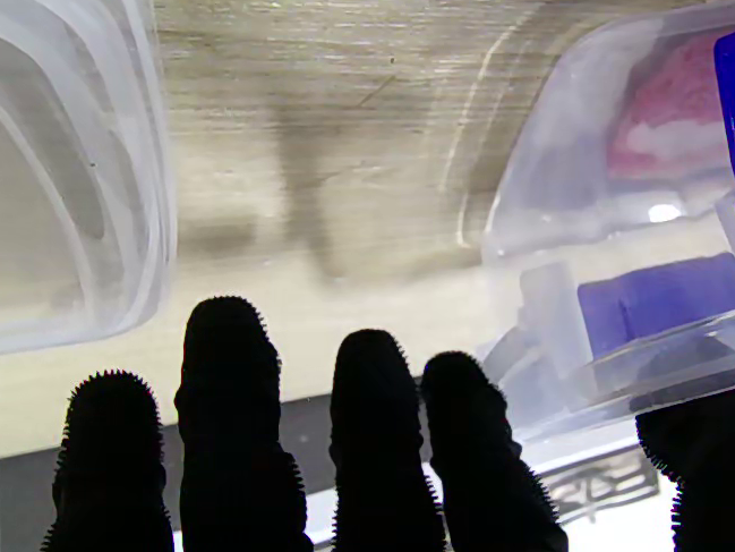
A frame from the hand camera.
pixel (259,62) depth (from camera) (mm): 108
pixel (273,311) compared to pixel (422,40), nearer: pixel (422,40)
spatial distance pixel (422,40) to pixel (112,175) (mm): 66
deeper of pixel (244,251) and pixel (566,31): pixel (244,251)
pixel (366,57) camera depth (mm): 111
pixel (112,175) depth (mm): 130
